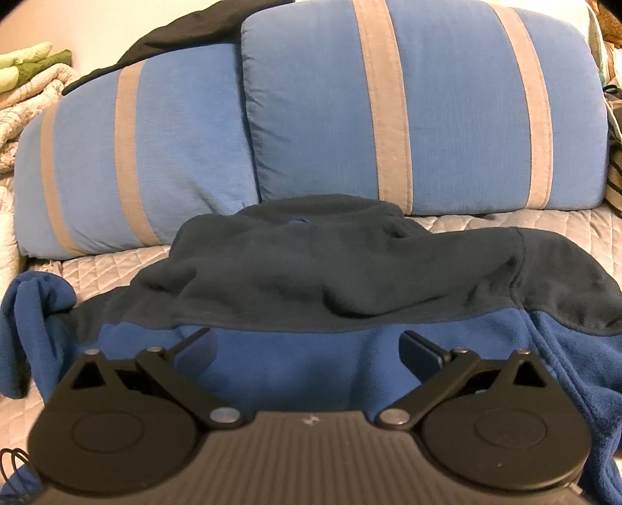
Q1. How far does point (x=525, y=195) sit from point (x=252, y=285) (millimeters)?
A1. 369 mm.

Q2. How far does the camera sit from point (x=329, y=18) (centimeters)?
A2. 27.0 cm.

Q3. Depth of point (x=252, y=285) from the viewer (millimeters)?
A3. 223 mm.

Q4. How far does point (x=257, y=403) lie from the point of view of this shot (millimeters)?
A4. 189 mm.

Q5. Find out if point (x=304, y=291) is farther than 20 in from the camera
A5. No.

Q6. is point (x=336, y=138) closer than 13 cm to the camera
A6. No.

